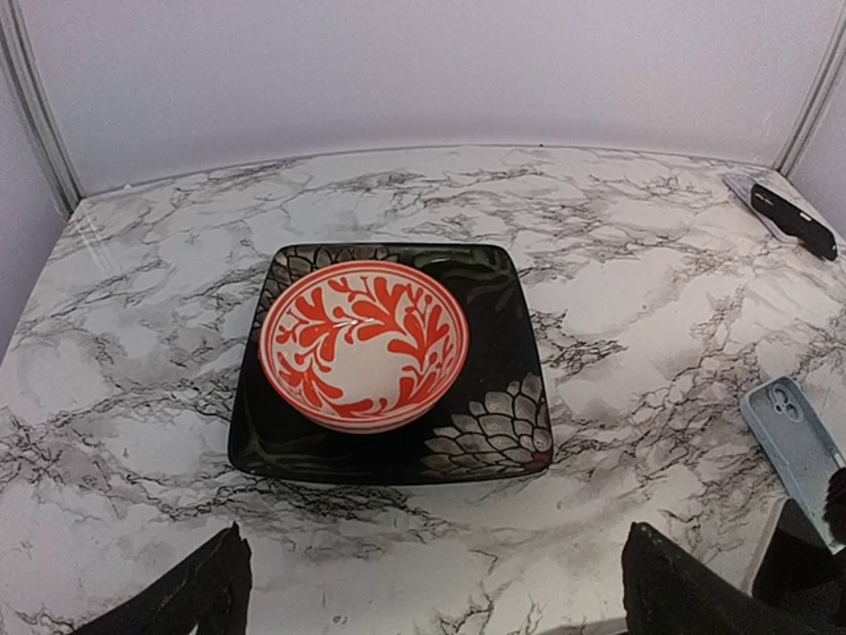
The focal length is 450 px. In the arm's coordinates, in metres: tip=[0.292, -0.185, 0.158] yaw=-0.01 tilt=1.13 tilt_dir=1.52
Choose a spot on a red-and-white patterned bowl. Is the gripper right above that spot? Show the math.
Red-and-white patterned bowl: at (365, 340)
Where the gripper would land: (415, 604)
Offset right in the image ≈ -0.037 m
Offset up in the image ≈ 0.161 m
Image right, in the arm's axes = (cos(yaw), sin(yaw)) = (cos(-0.01), sin(-0.01)) = (1.000, -0.010)
Image up, in the arm's axes = (-sin(yaw), cos(yaw)) = (0.010, 1.000)
Move = offset right · image right + offset up · image up = -0.037 · (1.000, -0.010) + 0.161 · (0.010, 1.000) = (-0.035, 0.161) m
New position = tip + move = (0.292, -0.185) + (-0.035, 0.161) = (0.257, -0.024) m
Distance to move = √((-0.035)² + 0.161²) = 0.165 m
Lined up (within 0.02 m)? 0.165 ≥ 0.02, so no
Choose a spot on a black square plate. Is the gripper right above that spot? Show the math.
Black square plate: at (489, 430)
Where the gripper would land: (415, 604)
Offset right in the image ≈ 0.044 m
Offset up in the image ≈ 0.104 m
Image right, in the arm's axes = (cos(yaw), sin(yaw)) = (cos(-0.01), sin(-0.01)) = (1.000, -0.010)
Image up, in the arm's axes = (-sin(yaw), cos(yaw)) = (0.010, 1.000)
Move = offset right · image right + offset up · image up = 0.044 · (1.000, -0.010) + 0.104 · (0.010, 1.000) = (0.045, 0.104) m
New position = tip + move = (0.292, -0.185) + (0.045, 0.104) = (0.337, -0.081) m
Distance to move = √(0.045² + 0.104²) = 0.113 m
Lined up (within 0.02 m)? 0.113 ≥ 0.02, so no
